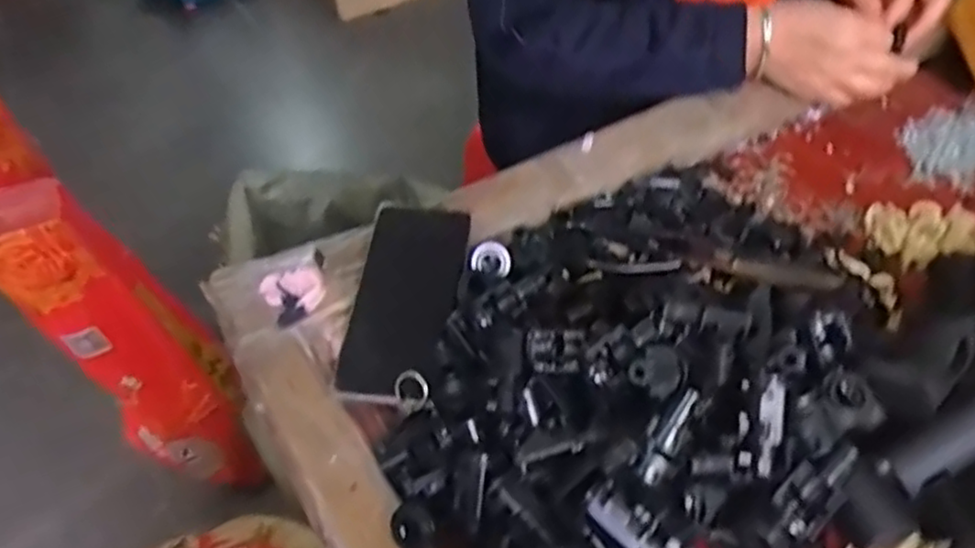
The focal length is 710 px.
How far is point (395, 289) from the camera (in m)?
0.500
